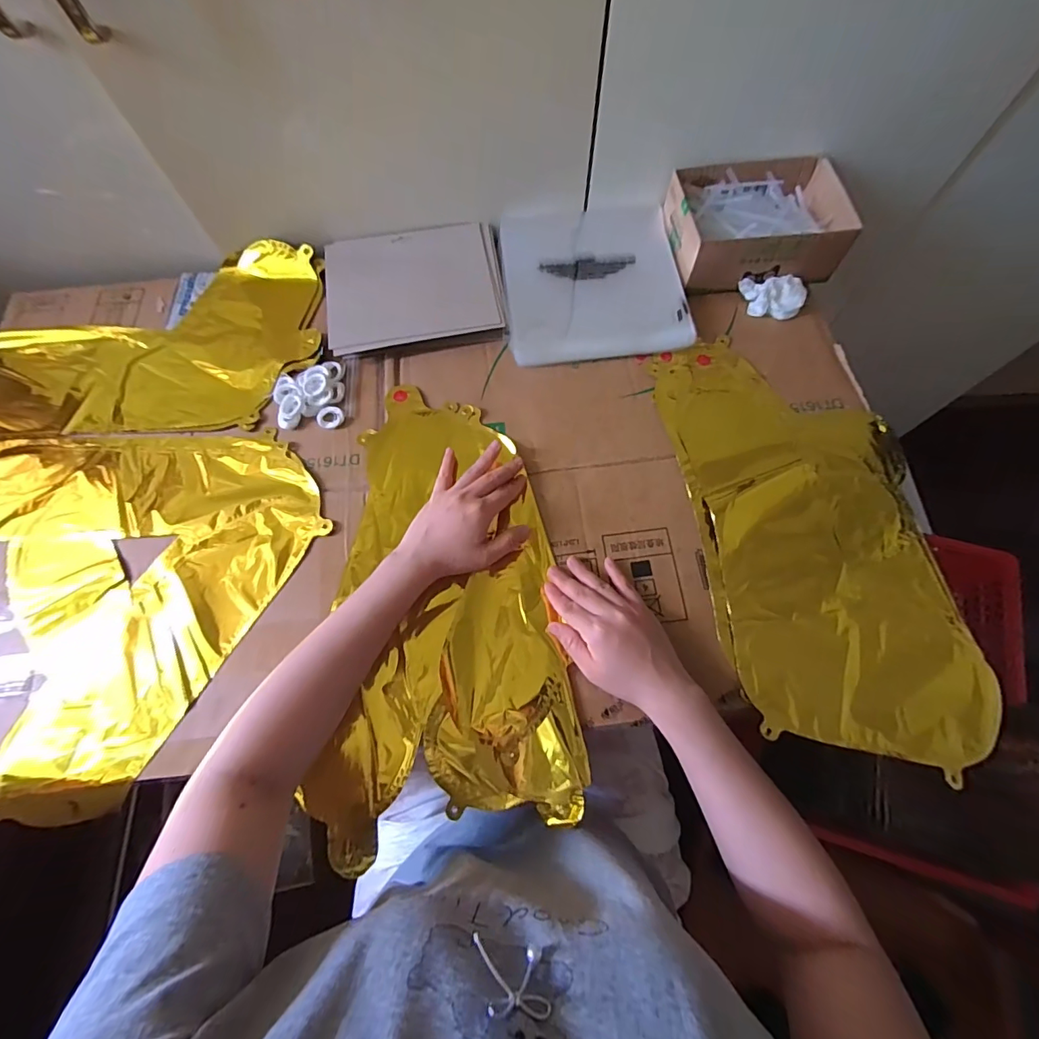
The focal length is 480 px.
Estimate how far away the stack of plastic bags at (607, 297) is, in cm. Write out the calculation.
Edges: (505, 295), (680, 277)
Real size ≈ 20.9 cm
Apparent size = √((680 − 505)² + (295 − 277)²) = 176 px
Depth = focal length × real size / apparent size = 480 × 20.9 / 176 = 57.0 cm
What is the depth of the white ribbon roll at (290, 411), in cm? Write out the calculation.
Edges: (293, 393), (287, 430)
Real size ≈ 4.0 cm
Apparent size = √((293 − 287)² + (430 − 393)²) = 37 px
Depth = focal length × real size / apparent size = 480 × 4.0 / 37 = 51.9 cm
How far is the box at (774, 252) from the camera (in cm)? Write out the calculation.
Edges: (666, 233), (858, 215)
Real size ≈ 22.8 cm
Apparent size = √((858 − 666)² + (233 − 215)²) = 193 px
Depth = focal length × real size / apparent size = 480 × 22.8 / 193 = 56.7 cm
